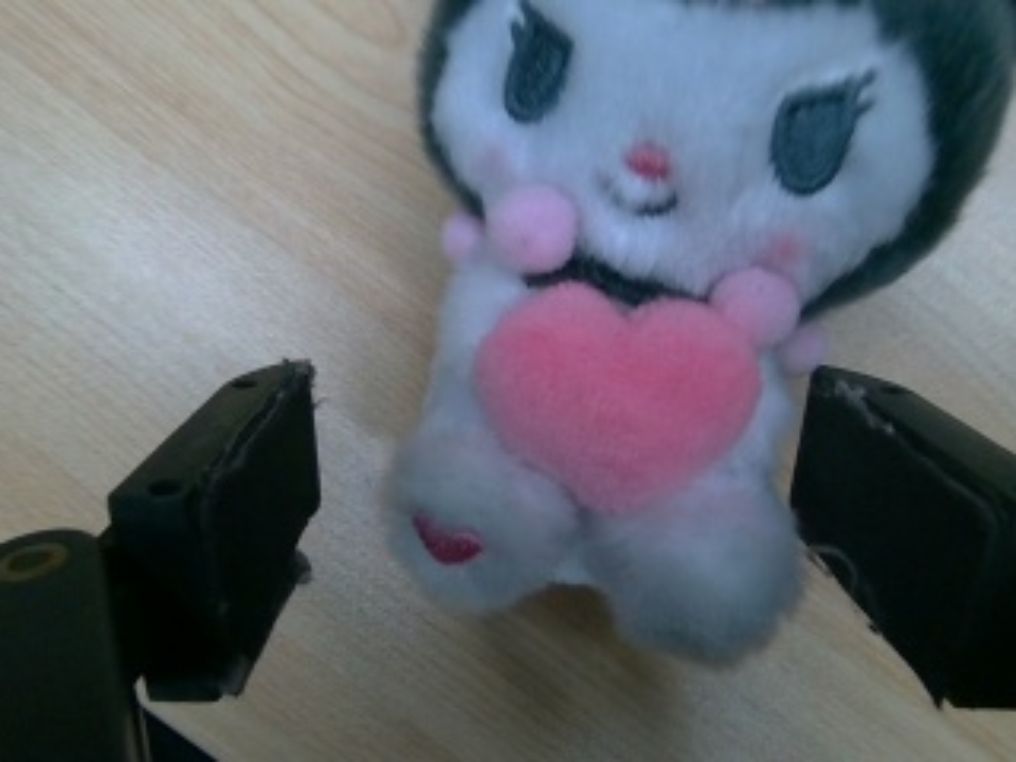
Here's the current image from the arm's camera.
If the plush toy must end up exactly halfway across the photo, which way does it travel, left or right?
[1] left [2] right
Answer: 1
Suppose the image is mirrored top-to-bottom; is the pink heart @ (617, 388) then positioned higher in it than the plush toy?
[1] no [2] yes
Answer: 2
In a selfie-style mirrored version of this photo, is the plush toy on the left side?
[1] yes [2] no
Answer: 1
